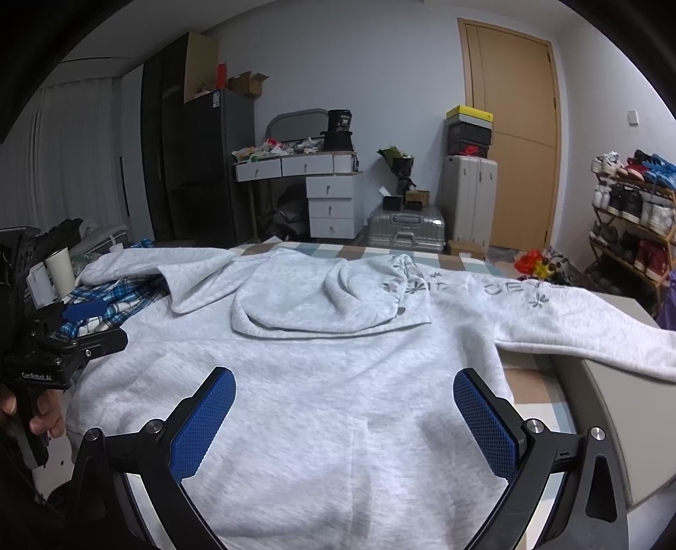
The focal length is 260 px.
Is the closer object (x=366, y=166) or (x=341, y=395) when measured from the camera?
(x=341, y=395)

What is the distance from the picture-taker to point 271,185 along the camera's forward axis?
7.149 feet

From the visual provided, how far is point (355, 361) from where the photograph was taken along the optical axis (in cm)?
28.0

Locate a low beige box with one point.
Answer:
[609, 415]

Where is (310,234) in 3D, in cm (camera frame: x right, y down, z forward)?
(-28.0, -46.1, 200.7)

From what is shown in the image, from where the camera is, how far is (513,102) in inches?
52.99

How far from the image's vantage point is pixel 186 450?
0.059 metres

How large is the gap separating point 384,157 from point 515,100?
1289 millimetres

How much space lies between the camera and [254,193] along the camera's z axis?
1.958 m

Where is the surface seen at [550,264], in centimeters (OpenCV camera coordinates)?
(136.6, -18.7, 133.8)

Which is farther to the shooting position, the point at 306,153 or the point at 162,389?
the point at 306,153

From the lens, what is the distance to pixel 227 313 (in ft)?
1.295

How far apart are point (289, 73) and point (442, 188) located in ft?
5.509

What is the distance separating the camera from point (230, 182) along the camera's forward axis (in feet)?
5.940

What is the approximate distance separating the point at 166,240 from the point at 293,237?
62.63 inches

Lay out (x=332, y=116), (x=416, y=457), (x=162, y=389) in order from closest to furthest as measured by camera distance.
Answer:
1. (x=416, y=457)
2. (x=162, y=389)
3. (x=332, y=116)

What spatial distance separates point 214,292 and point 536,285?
58.7 cm

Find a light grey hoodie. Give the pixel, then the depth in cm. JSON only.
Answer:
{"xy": [320, 381], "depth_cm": 25.6}

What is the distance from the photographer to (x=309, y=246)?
0.704m
